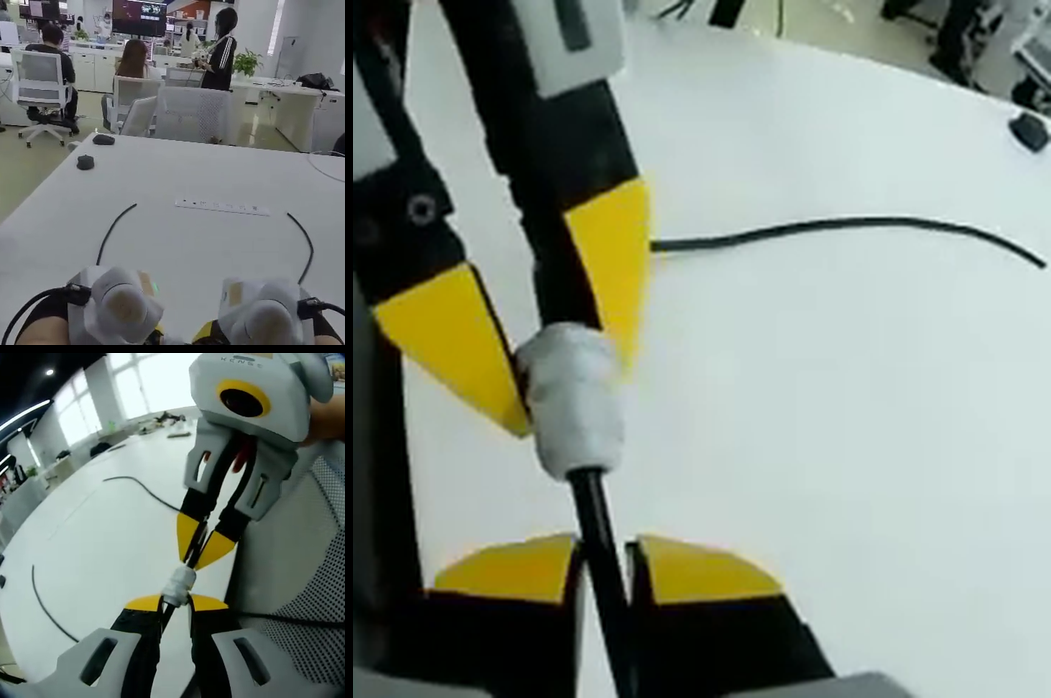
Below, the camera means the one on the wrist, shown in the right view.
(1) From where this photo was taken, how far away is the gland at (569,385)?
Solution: 11.8 cm.
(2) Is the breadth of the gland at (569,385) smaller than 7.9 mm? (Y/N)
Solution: N.
